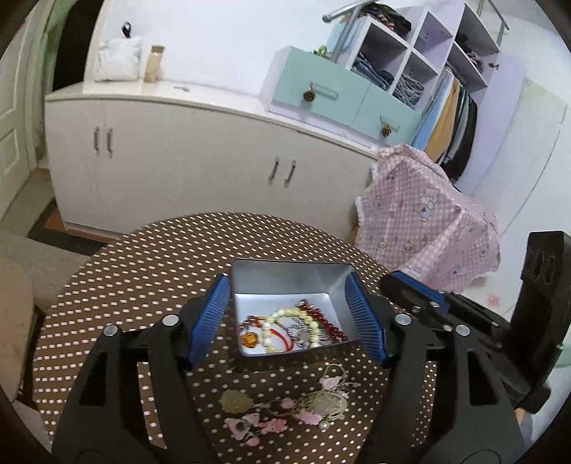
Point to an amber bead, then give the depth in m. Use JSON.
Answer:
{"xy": [250, 339], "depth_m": 0.193}

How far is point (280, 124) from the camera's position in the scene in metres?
0.737

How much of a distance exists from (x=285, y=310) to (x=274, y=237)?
13.3 centimetres

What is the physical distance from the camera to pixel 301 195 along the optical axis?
0.948 m

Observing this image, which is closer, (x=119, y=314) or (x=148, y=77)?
(x=119, y=314)

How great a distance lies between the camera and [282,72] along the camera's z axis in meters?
0.688

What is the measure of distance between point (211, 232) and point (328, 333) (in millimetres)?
202

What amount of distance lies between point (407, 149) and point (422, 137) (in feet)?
0.464

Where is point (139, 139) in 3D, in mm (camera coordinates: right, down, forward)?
(-539, -297, 640)

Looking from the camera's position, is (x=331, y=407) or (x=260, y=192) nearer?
(x=331, y=407)

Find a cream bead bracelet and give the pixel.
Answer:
(282, 313)

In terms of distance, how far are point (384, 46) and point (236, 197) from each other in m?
1.048

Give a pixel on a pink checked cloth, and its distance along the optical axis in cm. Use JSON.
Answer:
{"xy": [428, 221], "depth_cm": 69.2}

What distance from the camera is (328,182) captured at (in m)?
0.934

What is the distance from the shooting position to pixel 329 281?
260mm

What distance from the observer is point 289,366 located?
0.610ft

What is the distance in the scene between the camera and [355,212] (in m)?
1.074

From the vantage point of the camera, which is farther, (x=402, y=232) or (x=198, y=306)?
(x=402, y=232)

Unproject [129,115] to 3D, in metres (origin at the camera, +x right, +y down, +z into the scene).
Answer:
(-0.557, -0.373, 0.574)

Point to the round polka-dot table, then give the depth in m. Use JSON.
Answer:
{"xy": [143, 271], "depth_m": 0.209}

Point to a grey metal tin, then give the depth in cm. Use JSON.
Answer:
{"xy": [286, 277], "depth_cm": 23.1}

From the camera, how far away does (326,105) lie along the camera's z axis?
2.651 ft
